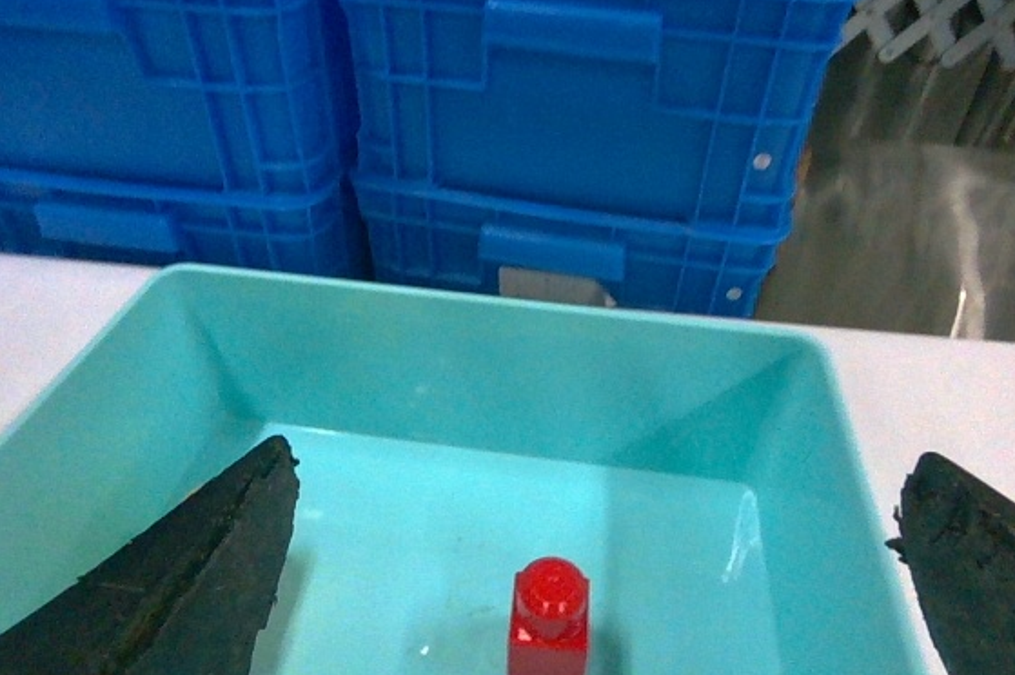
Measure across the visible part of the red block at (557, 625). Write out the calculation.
Real span ≈ 3.1 cm
Endpoints: (510, 621), (590, 628)
Span in the image = √((590 − 510)² + (628 − 621)²) = 80 px
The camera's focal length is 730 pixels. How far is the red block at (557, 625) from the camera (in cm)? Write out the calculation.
Distance = focal length × real span ÷ span in the image = 730 × 3.1 ÷ 80 = 28.3 cm
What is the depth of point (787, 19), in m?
0.41
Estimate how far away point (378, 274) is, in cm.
58.3
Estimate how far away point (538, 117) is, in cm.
47.5
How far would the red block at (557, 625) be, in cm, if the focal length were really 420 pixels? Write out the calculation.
Distance = focal length × real span ÷ span in the image = 420 × 3.1 ÷ 80 = 16.3 cm
